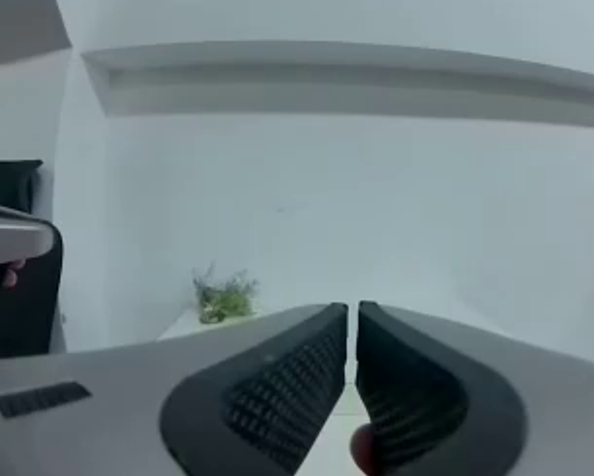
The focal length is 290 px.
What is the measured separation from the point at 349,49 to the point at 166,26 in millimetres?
505

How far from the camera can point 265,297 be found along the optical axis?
89.9 centimetres

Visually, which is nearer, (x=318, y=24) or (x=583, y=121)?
(x=318, y=24)

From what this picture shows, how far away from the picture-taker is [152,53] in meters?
0.709

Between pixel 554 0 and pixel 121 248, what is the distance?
166.3 centimetres

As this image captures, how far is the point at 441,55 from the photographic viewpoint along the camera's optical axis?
641 mm

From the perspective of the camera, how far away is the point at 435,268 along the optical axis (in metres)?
0.858

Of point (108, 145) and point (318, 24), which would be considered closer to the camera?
point (318, 24)

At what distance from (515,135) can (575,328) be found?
2.717 feet

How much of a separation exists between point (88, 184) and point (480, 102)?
1.278 meters

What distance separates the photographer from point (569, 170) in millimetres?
775

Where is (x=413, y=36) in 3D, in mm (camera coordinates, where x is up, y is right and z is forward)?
(520, 293, 603)

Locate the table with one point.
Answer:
(330, 473)

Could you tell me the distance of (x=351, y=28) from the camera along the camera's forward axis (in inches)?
24.13

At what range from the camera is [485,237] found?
83.3cm

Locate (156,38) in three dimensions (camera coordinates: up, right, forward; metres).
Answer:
(0.498, -0.400, 0.651)

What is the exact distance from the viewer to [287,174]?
2.760ft
